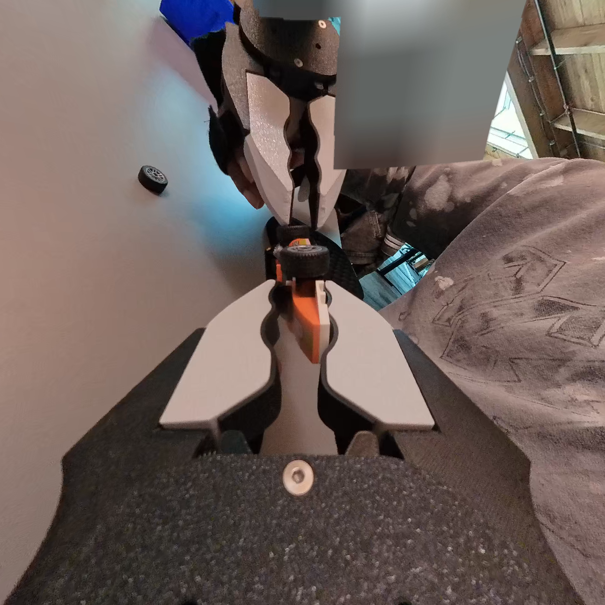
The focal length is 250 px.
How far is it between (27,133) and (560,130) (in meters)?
6.671

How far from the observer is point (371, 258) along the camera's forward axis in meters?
0.982

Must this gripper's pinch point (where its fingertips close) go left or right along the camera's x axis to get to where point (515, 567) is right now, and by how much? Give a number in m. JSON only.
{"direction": "right", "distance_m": 0.034}

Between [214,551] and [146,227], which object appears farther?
[146,227]

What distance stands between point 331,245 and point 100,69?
1.068 feet

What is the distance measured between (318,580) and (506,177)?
0.399m

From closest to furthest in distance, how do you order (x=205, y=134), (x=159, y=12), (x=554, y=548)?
(x=554, y=548), (x=205, y=134), (x=159, y=12)

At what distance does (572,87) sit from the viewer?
3.784 m

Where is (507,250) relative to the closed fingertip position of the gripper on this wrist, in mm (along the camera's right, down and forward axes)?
(218, -46, 126)

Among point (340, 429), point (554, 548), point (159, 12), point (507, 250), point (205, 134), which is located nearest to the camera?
point (340, 429)

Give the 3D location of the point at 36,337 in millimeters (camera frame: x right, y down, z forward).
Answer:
(-120, 16, 115)

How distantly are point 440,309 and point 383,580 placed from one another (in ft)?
0.958

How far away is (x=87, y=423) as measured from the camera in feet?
0.367

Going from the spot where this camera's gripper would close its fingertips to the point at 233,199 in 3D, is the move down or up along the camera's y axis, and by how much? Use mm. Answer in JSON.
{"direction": "up", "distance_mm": 115}

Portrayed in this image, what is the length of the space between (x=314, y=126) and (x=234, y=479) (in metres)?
0.191

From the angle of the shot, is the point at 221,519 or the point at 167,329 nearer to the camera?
the point at 221,519

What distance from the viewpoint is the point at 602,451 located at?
15.2 cm

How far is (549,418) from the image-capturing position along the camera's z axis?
17.3 cm

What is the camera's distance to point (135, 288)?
0.160 meters

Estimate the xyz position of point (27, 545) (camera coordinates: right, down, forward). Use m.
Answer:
(-0.093, 0.082, 0.086)

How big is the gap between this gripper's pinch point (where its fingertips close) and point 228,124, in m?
0.116

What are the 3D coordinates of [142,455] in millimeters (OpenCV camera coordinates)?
(-35, 33, 55)

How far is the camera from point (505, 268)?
0.259 metres

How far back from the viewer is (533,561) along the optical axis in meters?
0.043

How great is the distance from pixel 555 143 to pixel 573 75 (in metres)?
1.004

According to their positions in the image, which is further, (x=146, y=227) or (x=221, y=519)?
(x=146, y=227)

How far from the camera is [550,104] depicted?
403.2cm
